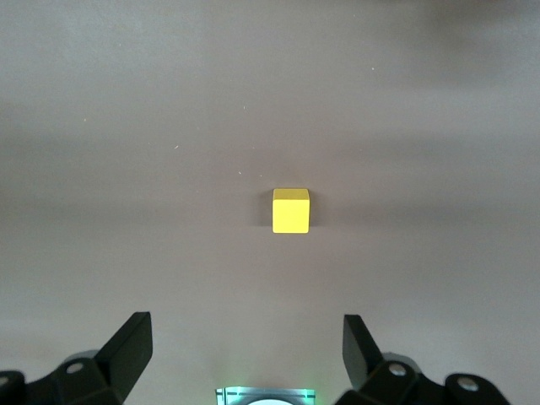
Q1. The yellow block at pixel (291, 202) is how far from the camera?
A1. approximately 43.4 centimeters

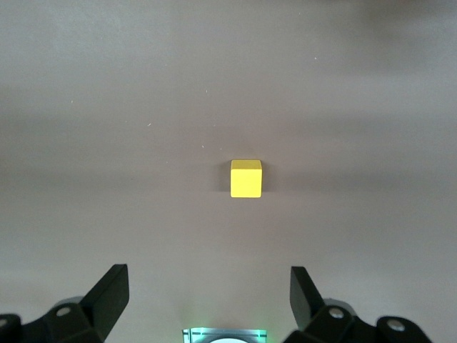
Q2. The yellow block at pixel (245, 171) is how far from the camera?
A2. approximately 43.4 centimeters

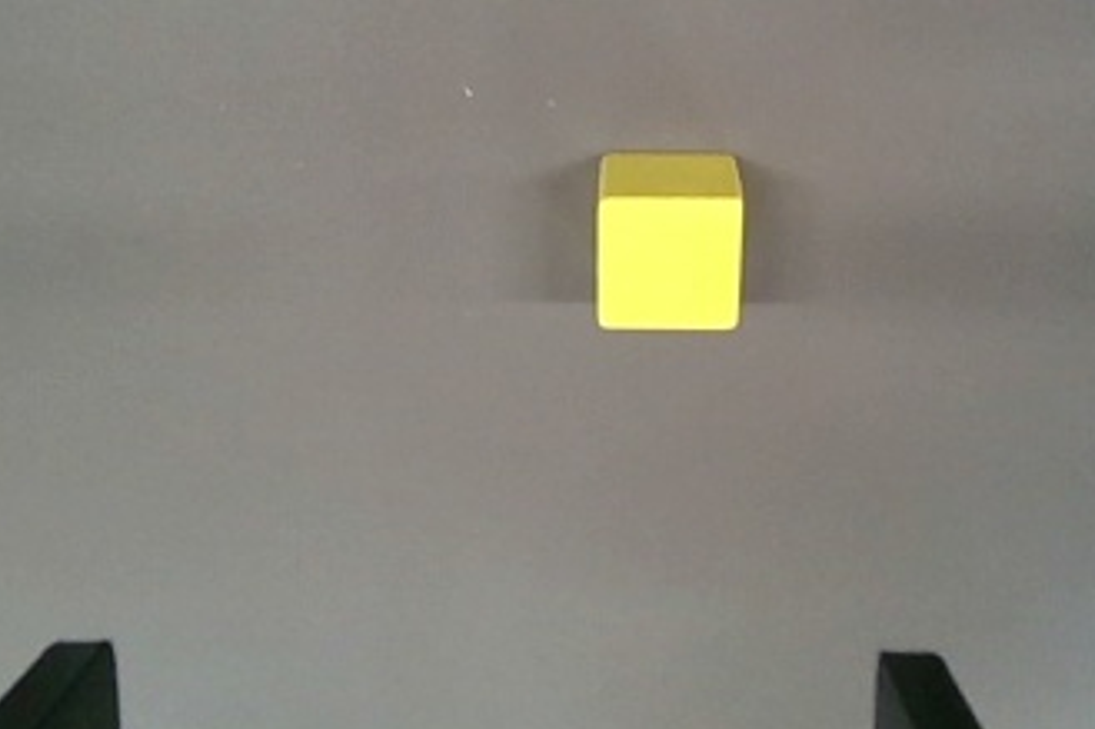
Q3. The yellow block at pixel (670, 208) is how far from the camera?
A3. approximately 43.4 centimeters

